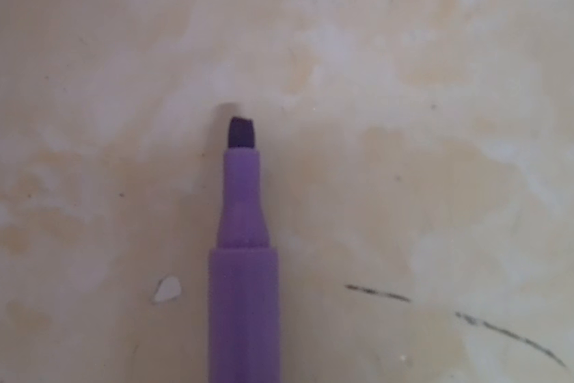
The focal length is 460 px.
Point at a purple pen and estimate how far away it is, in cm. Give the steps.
Location: (255, 366)
Endpoints: (209, 363), (279, 363)
Size in pixels = 279 − 209 = 70 px
Actual size ≈ 1.3 cm
Depth = focal length × actual size / size in pixels = 460 × 1.3 / 70 = 8.5 cm
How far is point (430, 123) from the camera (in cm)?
10.0
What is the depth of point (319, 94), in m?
0.103
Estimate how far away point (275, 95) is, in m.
0.104
